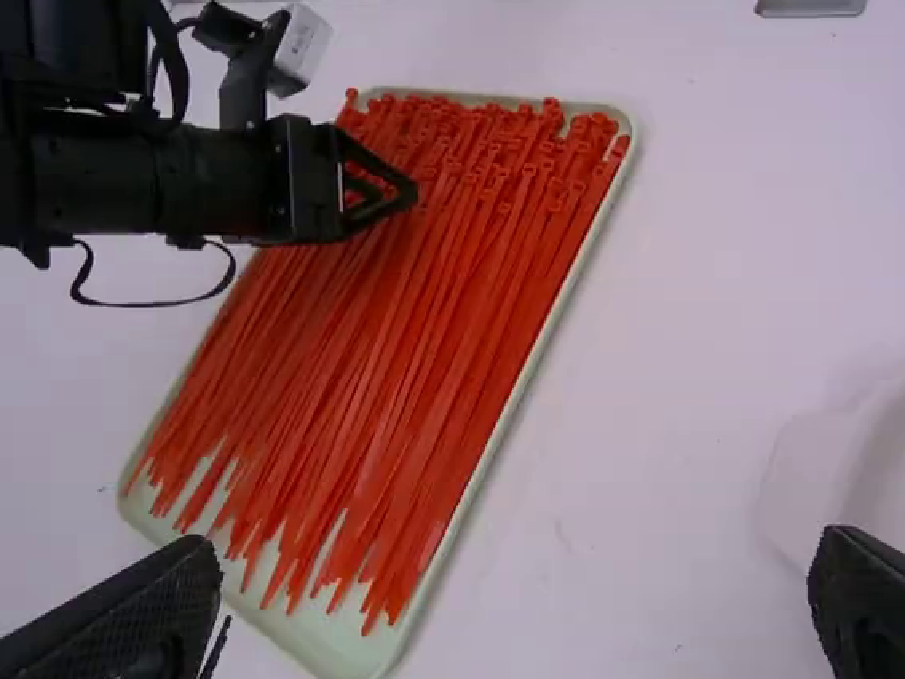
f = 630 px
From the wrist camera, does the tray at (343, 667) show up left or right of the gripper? Left.
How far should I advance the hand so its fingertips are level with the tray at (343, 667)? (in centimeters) Approximately 14.5 centimeters.
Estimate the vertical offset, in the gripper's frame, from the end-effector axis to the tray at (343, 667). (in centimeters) Down by 22.3 centimeters.
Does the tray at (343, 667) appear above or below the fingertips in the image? Below.
